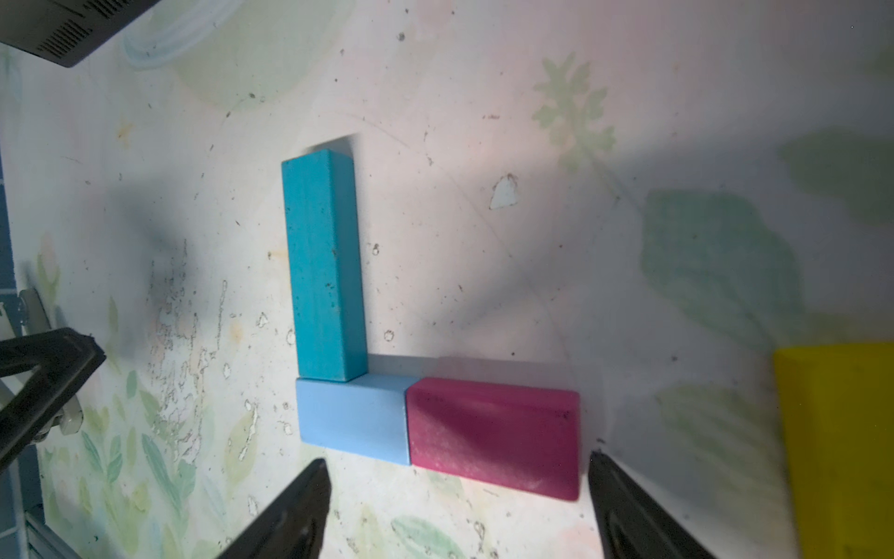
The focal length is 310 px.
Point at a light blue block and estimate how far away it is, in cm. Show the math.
Pixel: (353, 418)
Opposite edges: (350, 453), (358, 377)
Size in pixels = √((358 - 350)² + (453 - 377)²) = 76 px
Real size ≈ 3.0 cm
Distance = focal length × real size / size in pixels = 310 × 3.0 / 76 = 12.2 cm
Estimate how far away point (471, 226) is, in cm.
11.7
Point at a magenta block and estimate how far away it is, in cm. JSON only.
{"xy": [493, 435], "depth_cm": 10.3}
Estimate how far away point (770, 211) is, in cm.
8.2
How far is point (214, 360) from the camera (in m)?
0.20
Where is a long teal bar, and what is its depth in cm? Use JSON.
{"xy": [323, 266], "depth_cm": 12.8}
